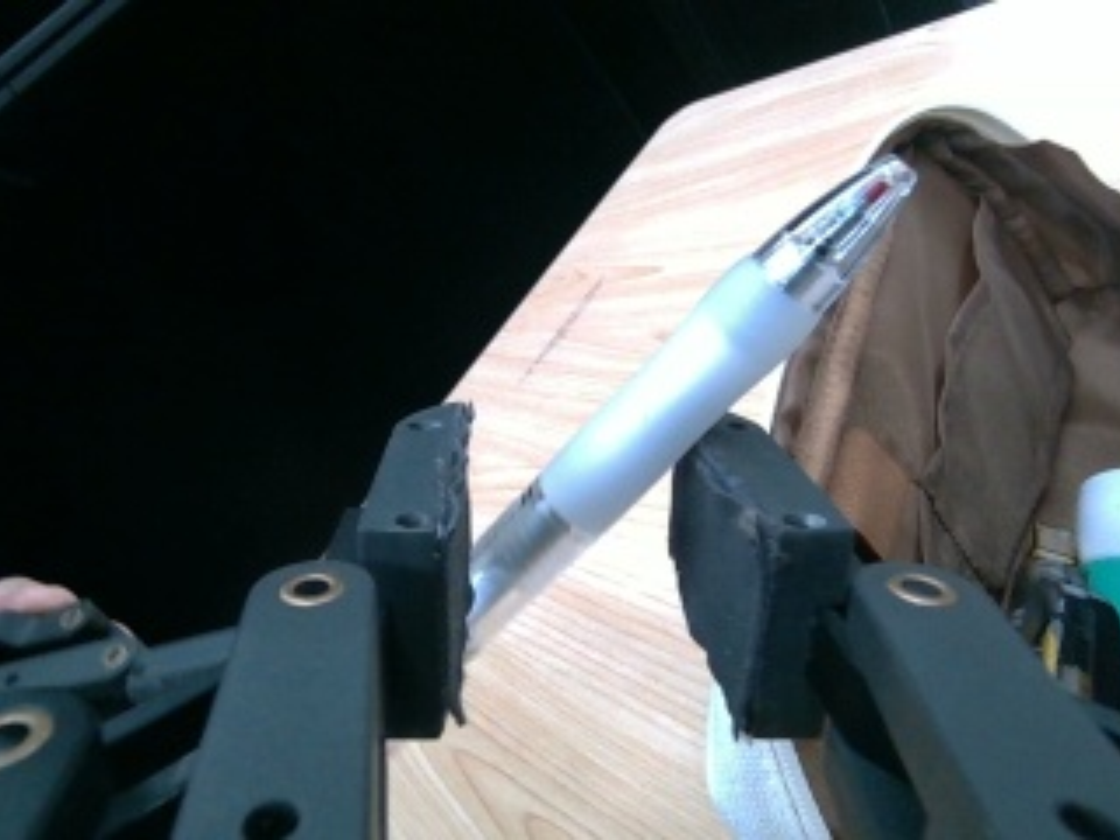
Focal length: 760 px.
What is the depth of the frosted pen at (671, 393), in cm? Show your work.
Real size ≈ 1.0 cm
Endpoints: (644, 366), (706, 428)
Size in the image = √((706 − 644)² + (428 − 366)²) = 88 px
Depth = focal length × real size / size in the image = 760 × 1.0 / 88 = 8.6 cm
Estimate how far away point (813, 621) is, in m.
0.07
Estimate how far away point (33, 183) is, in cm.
93.4
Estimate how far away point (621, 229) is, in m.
0.52
